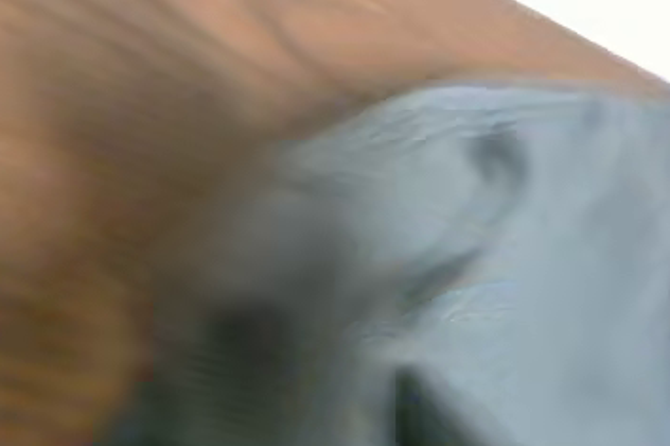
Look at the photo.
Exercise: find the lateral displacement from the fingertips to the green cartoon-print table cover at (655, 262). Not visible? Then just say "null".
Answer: null
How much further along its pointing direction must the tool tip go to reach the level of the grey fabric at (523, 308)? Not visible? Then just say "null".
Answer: approx. 0.158 m
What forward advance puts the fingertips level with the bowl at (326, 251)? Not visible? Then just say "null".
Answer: null
